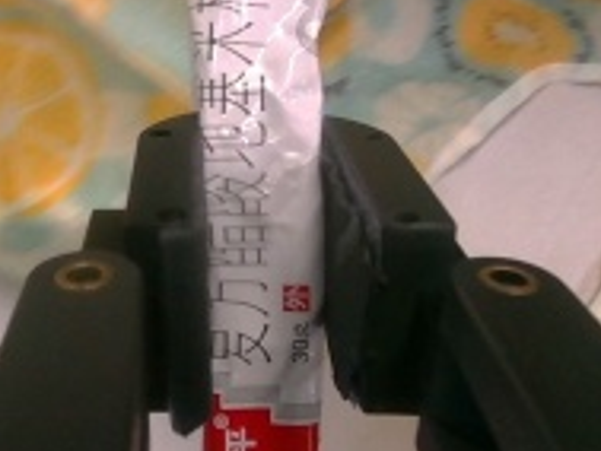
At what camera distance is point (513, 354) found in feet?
0.227

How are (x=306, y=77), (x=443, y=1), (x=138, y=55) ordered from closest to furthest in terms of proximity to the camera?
1. (x=306, y=77)
2. (x=138, y=55)
3. (x=443, y=1)

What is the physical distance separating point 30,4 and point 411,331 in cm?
13.4

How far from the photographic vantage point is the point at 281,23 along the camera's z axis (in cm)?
9.1

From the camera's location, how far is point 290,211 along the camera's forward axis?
89mm

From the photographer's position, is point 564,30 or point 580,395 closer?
point 580,395

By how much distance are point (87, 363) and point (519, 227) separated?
23.5 cm

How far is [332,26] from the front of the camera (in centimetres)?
26.9

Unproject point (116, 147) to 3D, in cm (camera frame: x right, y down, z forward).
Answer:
(-4.7, -2.0, 17.0)

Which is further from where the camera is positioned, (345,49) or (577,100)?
(577,100)

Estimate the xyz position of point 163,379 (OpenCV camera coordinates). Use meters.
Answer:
(-0.017, 0.019, 0.082)

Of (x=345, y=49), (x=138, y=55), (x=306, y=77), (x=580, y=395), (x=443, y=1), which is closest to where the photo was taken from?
(x=580, y=395)

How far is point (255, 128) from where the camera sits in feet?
0.292

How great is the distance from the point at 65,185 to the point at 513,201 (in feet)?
0.574

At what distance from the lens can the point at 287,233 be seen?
0.089 m

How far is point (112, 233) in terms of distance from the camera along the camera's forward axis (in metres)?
0.089

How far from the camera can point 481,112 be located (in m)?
0.271

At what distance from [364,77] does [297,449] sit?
0.662 ft

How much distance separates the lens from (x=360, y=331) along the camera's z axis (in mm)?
83

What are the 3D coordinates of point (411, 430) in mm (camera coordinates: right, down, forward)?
(37, 69, 237)

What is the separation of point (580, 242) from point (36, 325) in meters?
0.251

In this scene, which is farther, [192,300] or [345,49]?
[345,49]

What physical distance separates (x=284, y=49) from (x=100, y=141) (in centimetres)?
9.3
